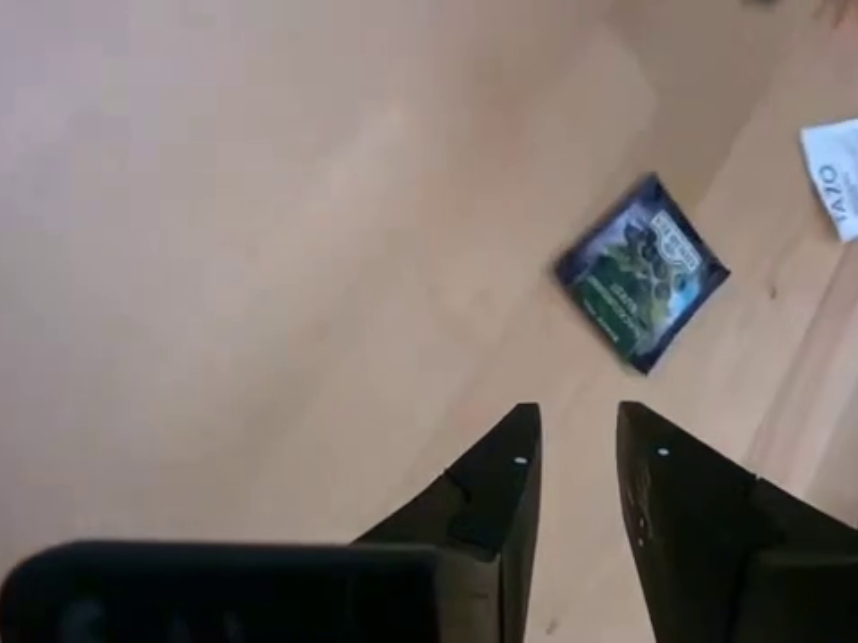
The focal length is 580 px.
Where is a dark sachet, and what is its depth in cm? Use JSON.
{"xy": [639, 270], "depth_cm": 26.9}
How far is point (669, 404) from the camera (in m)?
0.272
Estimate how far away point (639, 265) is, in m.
0.269
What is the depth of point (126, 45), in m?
0.199
